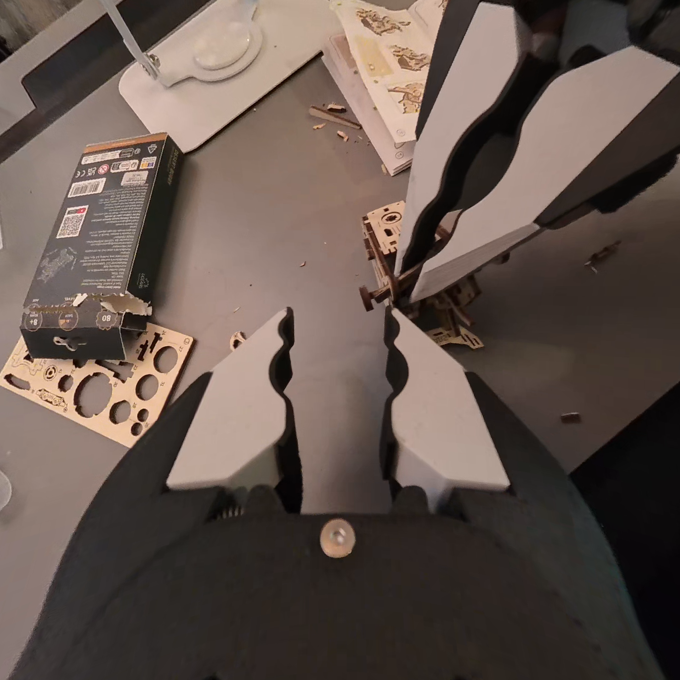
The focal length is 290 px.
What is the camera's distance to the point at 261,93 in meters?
0.277

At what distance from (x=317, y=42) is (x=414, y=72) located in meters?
0.122

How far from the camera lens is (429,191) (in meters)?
0.120

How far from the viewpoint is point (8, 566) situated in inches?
8.09

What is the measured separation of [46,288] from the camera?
228mm

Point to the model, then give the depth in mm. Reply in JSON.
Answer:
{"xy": [386, 235], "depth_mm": 175}

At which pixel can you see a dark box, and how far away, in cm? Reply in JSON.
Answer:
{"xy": [99, 239], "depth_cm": 23.3}

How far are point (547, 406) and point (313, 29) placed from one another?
400mm

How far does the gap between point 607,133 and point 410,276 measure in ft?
0.256

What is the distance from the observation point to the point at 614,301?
178 mm

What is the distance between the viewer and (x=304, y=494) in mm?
183

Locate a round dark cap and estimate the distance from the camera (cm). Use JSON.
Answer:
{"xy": [368, 296], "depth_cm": 14.9}

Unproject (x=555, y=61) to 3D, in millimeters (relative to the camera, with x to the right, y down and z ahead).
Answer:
(73, -95, 97)

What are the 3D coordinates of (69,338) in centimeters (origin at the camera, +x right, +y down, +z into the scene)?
(-20.8, -0.1, 21.9)

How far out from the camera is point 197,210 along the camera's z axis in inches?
10.20

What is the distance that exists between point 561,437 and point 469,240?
135 mm

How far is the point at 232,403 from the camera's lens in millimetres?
80

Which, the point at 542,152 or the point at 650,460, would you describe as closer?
the point at 542,152

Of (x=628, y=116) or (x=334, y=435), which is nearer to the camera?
(x=628, y=116)

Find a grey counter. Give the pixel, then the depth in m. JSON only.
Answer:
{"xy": [257, 220], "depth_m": 0.244}

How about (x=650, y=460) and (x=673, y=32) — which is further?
(x=650, y=460)

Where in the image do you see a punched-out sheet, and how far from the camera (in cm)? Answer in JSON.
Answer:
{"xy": [92, 390], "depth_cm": 23.1}
